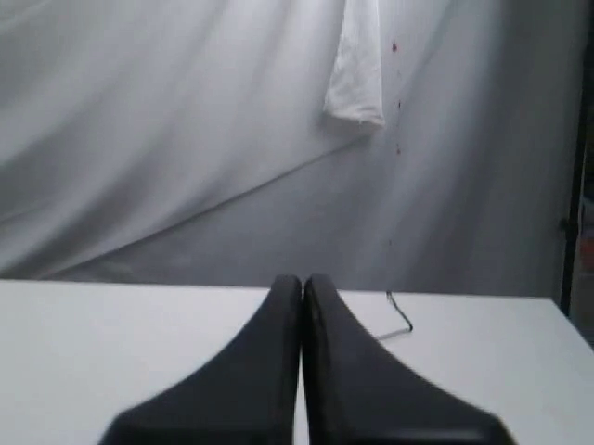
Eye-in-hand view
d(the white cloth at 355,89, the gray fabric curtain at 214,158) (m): 0.42
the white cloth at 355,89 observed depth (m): 1.13
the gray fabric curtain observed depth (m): 1.25
